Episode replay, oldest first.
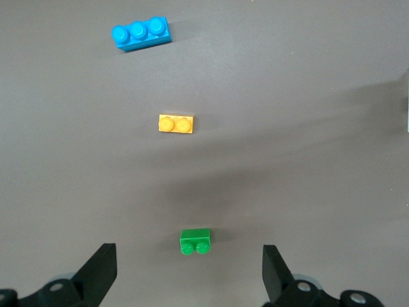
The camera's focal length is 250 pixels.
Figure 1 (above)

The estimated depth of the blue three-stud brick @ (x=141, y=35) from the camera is 41.1 cm.
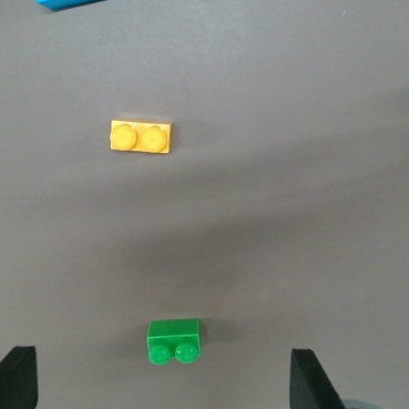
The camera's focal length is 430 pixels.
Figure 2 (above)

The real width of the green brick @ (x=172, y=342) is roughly 6.4 cm.
